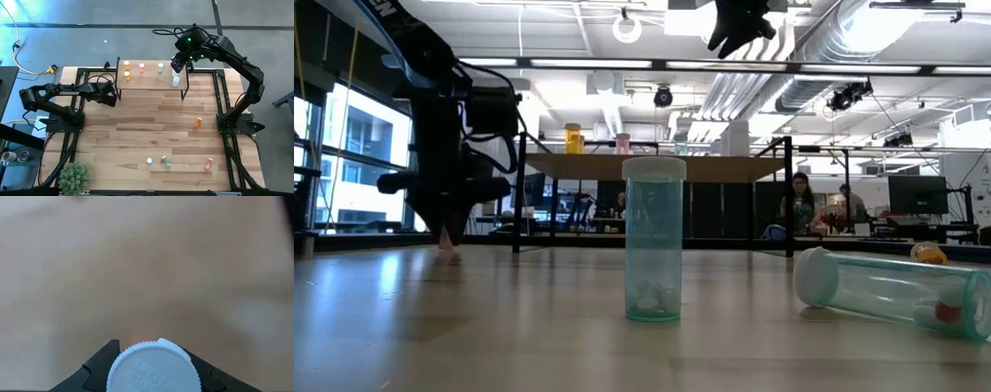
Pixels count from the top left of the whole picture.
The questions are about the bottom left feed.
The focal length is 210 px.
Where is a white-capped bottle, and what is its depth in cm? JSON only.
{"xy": [153, 385], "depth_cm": 5.6}
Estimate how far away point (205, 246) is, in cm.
11.9
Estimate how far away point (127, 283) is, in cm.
12.6
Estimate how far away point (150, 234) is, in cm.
12.3
